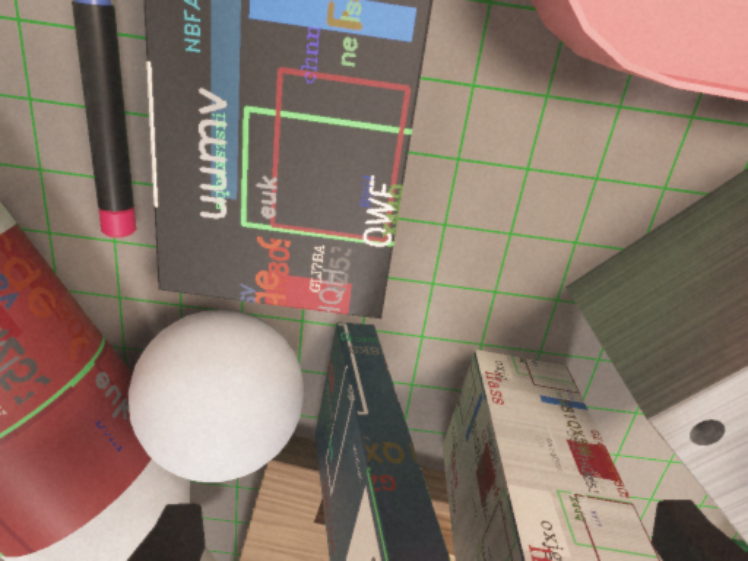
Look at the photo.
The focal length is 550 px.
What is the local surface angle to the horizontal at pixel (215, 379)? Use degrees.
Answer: 50
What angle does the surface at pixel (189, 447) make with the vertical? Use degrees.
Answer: 83
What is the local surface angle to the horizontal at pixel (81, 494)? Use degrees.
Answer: 41
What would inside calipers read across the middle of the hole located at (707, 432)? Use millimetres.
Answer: 8
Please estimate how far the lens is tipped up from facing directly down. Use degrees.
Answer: 27
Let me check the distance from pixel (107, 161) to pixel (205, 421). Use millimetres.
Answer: 85
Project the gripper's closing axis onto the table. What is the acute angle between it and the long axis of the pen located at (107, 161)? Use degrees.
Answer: 84
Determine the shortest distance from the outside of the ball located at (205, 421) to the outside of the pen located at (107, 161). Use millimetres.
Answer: 33
